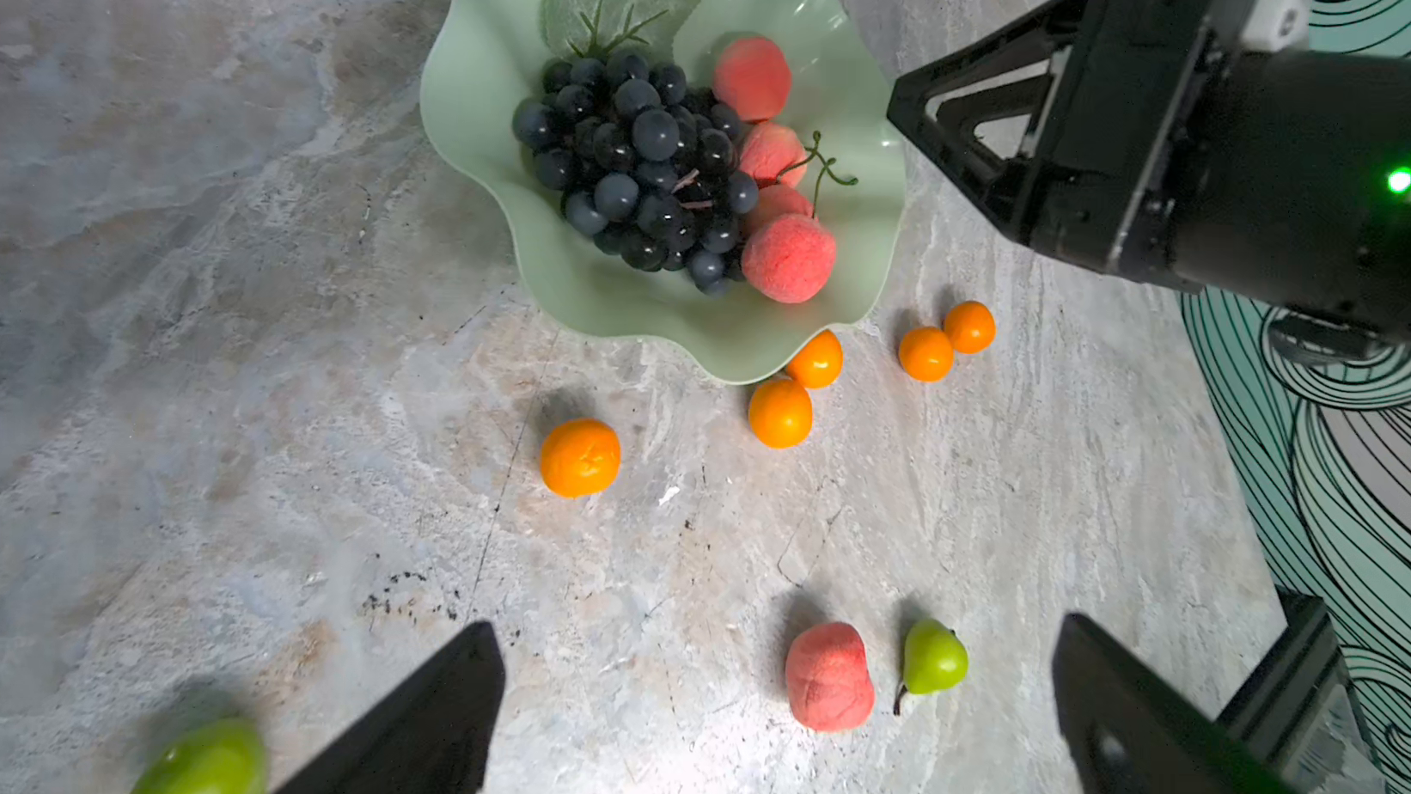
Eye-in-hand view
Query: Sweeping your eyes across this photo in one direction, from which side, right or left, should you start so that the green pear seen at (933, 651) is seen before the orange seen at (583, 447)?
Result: Right.
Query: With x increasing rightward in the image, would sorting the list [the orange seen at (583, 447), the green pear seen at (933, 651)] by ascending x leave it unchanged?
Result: Yes.
